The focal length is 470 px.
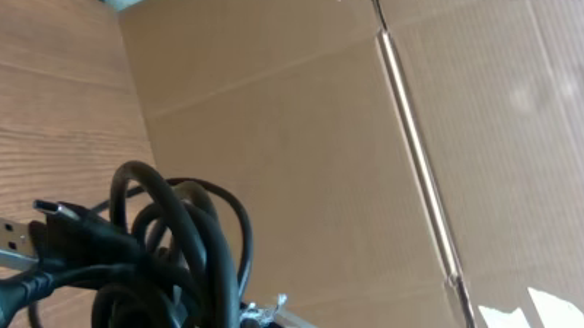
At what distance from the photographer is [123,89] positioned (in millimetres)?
806

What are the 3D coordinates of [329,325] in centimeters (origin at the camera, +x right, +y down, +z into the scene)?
(5.8, 25.8, 76.3)

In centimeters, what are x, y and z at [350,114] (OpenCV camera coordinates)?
(8.7, -7.6, 75.2)

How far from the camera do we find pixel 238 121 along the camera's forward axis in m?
0.802

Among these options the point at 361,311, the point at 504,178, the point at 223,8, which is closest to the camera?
the point at 504,178

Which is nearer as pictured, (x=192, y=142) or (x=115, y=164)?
(x=115, y=164)

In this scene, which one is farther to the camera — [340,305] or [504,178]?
[340,305]

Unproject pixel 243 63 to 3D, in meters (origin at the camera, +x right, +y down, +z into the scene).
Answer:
(-0.083, -0.169, 0.798)

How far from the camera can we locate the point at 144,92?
2.789 ft

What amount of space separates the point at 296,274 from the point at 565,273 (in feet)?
1.224

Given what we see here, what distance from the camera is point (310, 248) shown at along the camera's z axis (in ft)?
2.531

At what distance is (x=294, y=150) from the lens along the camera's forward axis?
2.545 ft

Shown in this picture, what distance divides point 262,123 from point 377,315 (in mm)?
353

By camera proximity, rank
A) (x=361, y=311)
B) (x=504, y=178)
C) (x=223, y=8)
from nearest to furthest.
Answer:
(x=504, y=178) < (x=361, y=311) < (x=223, y=8)

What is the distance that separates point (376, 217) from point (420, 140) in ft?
0.433

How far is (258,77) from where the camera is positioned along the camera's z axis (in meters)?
0.792

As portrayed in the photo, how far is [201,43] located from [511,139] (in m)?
0.508

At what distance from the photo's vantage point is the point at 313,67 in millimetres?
766

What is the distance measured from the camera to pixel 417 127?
727 millimetres

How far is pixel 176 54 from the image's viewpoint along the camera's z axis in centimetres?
83.3

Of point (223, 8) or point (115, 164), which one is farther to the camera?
point (223, 8)

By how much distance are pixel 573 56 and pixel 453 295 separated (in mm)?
362

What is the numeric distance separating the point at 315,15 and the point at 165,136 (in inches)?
13.07
